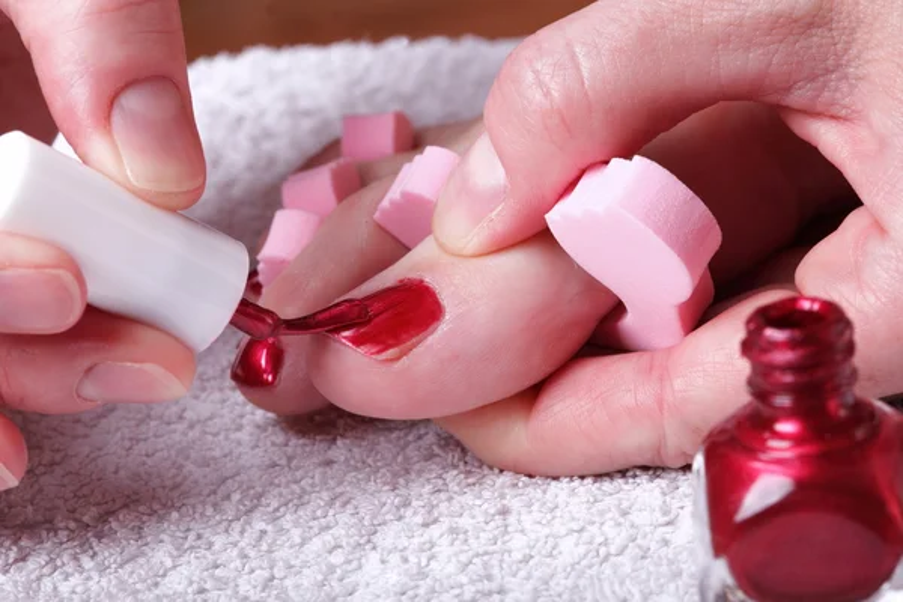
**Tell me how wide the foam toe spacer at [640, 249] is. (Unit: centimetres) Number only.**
2.0

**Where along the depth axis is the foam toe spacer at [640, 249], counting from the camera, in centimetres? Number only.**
28.6

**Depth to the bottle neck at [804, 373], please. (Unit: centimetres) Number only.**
22.1

